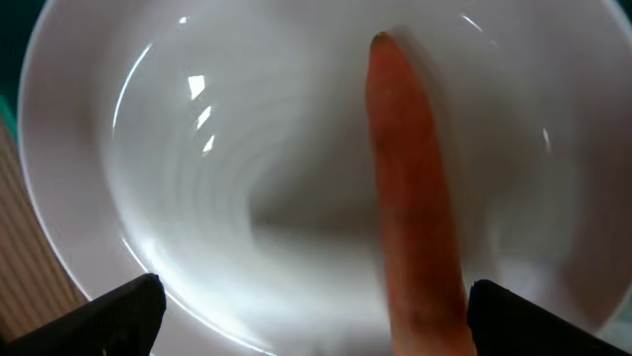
<question>Point <100, 277> — depth (cm)? No need to be exact. Leave out the unit.</question>
<answer>13</answer>
<question>Give me the depth of point <610, 215>. Answer in cm. No need to be exact. Leave out the unit.</question>
<answer>9</answer>
<question>Has point <33, 149> got more than 20 centimetres of space between it and the camera? True or false?</question>
<answer>false</answer>
<question>Estimate how far from the lens point <141, 134> is. Answer in cm. No need to be exact. Leave out the unit.</question>
<answer>11</answer>
<question>Estimate how far point <576, 153> lies from point <100, 277> in the physical scene. Answer in cm. No need to be exact. Leave out the unit.</question>
<answer>17</answer>
<question>How far is point <31, 72> from me, looking through this camera (cm)? No need to be exact. Leave out the unit.</question>
<answer>9</answer>
<question>Give me the depth of point <576, 153>. Answer in cm. No need to be exact. Leave out the unit.</question>
<answer>9</answer>
